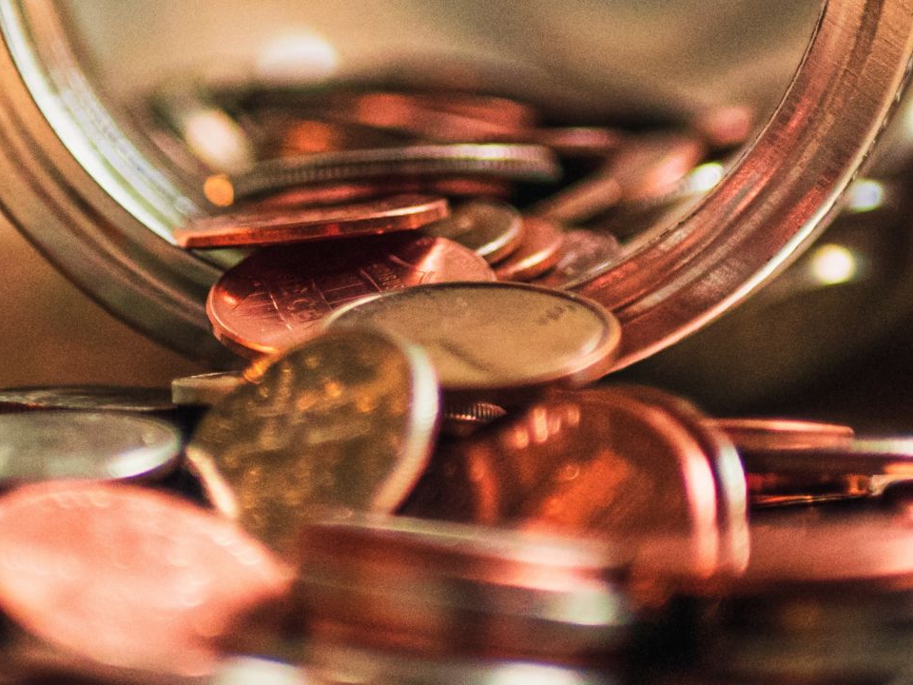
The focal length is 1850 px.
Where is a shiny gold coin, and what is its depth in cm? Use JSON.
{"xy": [320, 435], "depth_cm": 12.1}
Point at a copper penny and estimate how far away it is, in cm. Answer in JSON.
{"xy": [123, 574], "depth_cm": 10.8}
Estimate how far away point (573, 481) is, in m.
0.121
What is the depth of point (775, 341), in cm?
16.2
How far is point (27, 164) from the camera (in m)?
0.158
